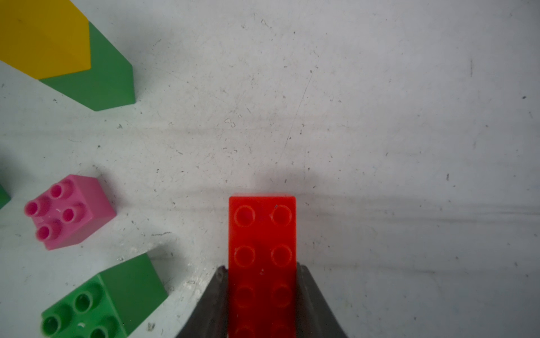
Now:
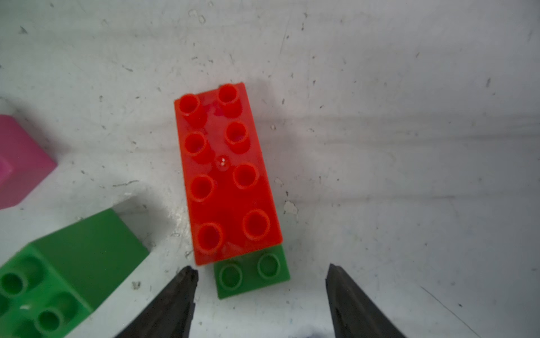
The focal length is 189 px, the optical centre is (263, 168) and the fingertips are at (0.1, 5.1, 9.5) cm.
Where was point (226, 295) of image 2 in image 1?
out of view
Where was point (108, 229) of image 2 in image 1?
[143, 270]
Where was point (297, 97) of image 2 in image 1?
[296, 178]
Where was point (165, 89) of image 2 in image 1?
[202, 167]
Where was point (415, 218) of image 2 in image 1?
[402, 290]
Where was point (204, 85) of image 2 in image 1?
[229, 166]
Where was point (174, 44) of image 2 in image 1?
[212, 139]
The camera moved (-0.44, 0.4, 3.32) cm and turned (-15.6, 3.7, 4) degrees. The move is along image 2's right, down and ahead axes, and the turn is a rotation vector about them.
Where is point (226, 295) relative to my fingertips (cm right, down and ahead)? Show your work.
Match in image 1: out of view, so can't triangulate
Depth by eye ≈ 7.9 cm
Right of the camera ≈ -1.5 cm
Down from the camera ≈ 4.9 cm
From the fingertips = (right, down, depth) − fingertips = (-1.5, 4.9, 7.9) − (0.1, 5.1, 9.5) = (-1.6, -0.2, -1.6) cm
Between the fingers? yes
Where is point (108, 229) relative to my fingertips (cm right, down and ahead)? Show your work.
Match in image 1: (143, 270)
Lens distortion: small
With the camera's turn undone = (143, 270) rotated by (15.6, -3.7, -4) degrees = (144, 221)
Parallax in x = 144 − 108 = 36 px
Pixels from centre = 144 − 263 = -119 px
Depth = (focal length × move right − pixels from centre × move ahead) / parallax = (189 × (-0.44) − (-119) × 3.32) / 36 = (-83.16 − (-395.08)) / 36 = 311.92 / 36 = 8.7 cm
Right of the camera ≈ -7.1 cm
Down from the camera ≈ 2.6 cm
From the fingertips = (right, down, depth) − fingertips = (-7.1, 2.6, 8.7) − (0.1, 5.1, 9.5) = (-7.2, -2.5, -0.8) cm
Between the fingers? no
